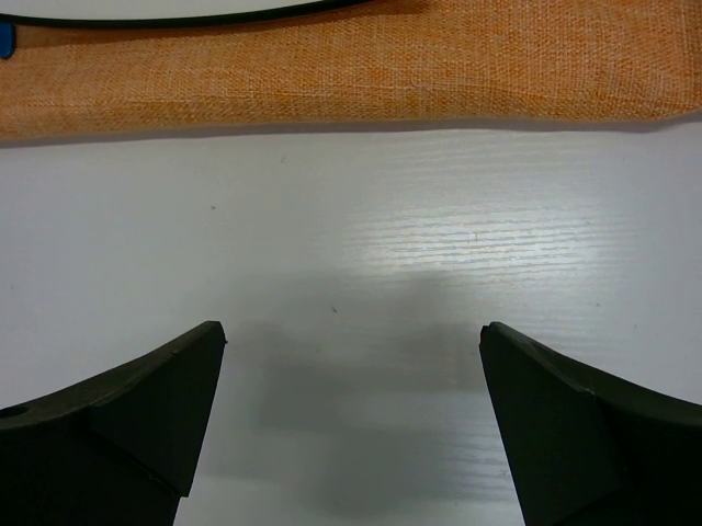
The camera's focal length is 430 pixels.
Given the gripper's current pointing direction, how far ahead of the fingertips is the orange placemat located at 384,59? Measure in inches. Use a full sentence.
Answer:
To be level with the orange placemat located at 384,59, the gripper must still advance 3.9 inches.
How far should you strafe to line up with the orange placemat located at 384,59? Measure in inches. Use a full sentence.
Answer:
The left/right displacement of the orange placemat located at 384,59 relative to the tool tip is 0.6 inches right.
